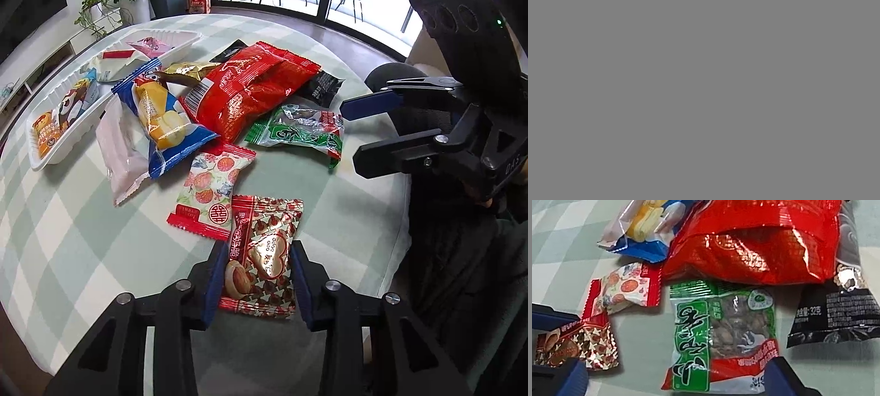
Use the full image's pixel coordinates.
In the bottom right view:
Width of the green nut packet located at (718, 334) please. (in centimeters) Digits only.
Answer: 5.6
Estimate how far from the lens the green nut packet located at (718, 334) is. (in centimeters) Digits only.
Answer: 14.4
